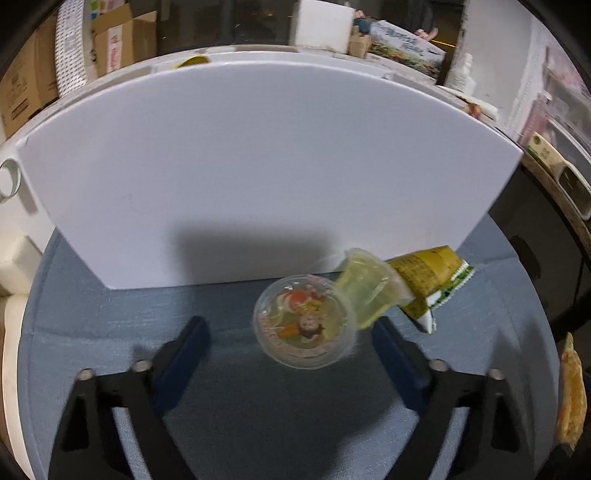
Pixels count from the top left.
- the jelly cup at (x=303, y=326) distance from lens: 97 mm
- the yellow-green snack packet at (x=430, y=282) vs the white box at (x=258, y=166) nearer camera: the white box
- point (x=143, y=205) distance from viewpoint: 79 mm
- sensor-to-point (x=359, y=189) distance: 95 mm
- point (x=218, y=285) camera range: 137 mm
